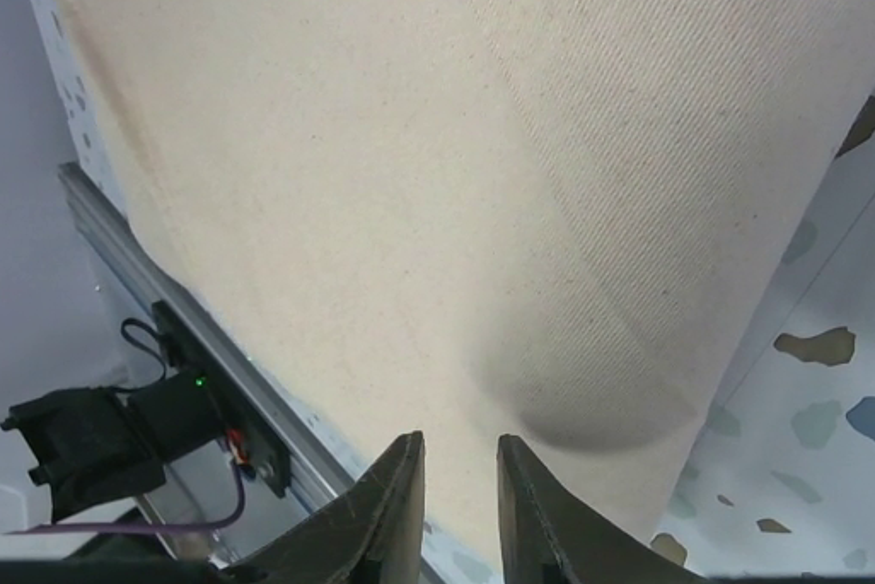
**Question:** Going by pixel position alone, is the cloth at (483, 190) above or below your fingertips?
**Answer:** above

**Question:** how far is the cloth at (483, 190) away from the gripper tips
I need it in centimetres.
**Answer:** ~5.6 cm

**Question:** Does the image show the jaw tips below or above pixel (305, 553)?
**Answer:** above

